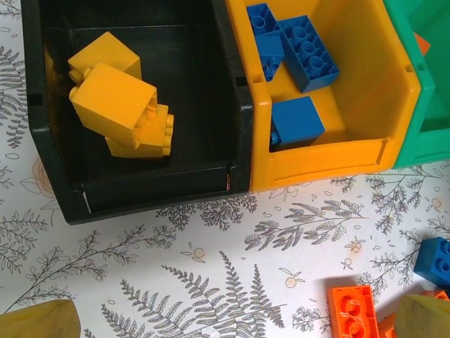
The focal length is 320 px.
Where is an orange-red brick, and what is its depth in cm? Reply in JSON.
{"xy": [356, 331], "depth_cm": 23.5}
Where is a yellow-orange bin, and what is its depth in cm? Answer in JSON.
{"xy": [326, 163], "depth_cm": 23.3}
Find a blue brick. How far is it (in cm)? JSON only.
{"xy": [443, 261], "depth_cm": 25.0}
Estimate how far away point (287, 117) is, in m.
0.24
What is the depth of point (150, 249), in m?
0.23
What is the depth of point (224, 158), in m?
0.23
